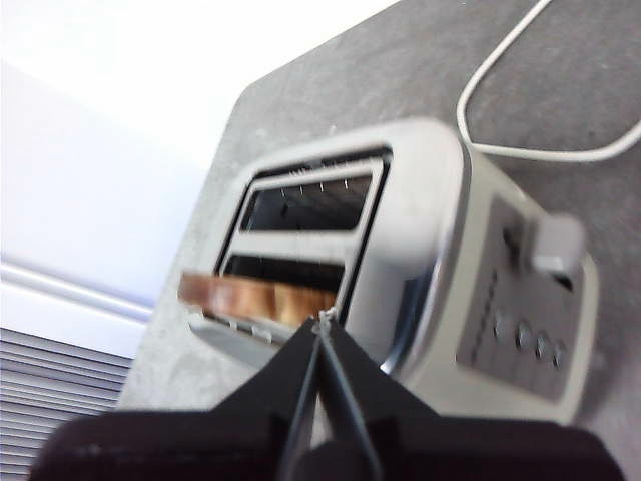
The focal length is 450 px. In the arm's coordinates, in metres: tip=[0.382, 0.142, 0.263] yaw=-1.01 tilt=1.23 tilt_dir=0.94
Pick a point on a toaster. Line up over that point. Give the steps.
Toaster: at (466, 286)
Going straight down, the gripper lands at: (619, 469)
Error right in the image ~ 0.008 m (measured parallel to the ground, though from here the point appears left of the landing spot)
Error up in the image ~ 0.049 m
Image right, in the arm's axes = (cos(yaw), sin(yaw)) = (cos(-1.01), sin(-1.01)) = (0.532, -0.847)
Image up, in the arm's axes = (-sin(yaw), cos(yaw)) = (0.847, 0.532)
Move = error right * image right + error up * image up = 0.008 * (0.532, -0.847) + 0.049 * (0.847, 0.532) = (0.046, 0.019) m
Goal = tip + move = (0.382, 0.142) + (0.046, 0.019) = (0.428, 0.161) m
Length of the move = sqrt(0.046**2 + 0.019**2) = 0.050 m
Lined up already (within 0.02 m)? 0.050 >= 0.02, so no
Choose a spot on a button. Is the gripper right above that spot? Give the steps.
Button: at (524, 333)
Going straight down, the gripper lands at: (619, 469)
Error right in the image ~ 0.008 m (measured parallel to the ground, though from here the point appears left of the landing spot)
Error up in the image ~ 0.046 m
Image right, in the arm's axes = (cos(yaw), sin(yaw)) = (cos(-1.01), sin(-1.01)) = (0.532, -0.847)
Image up, in the arm's axes = (-sin(yaw), cos(yaw)) = (0.847, 0.532)
Move = error right * image right + error up * image up = 0.008 * (0.532, -0.847) + 0.046 * (0.847, 0.532) = (0.043, 0.018) m
Goal = tip + move = (0.382, 0.142) + (0.043, 0.018) = (0.425, 0.160) m
Length of the move = sqrt(0.043**2 + 0.018**2) = 0.047 m
Lined up (within 0.02 m)? 0.047 >= 0.02, so no
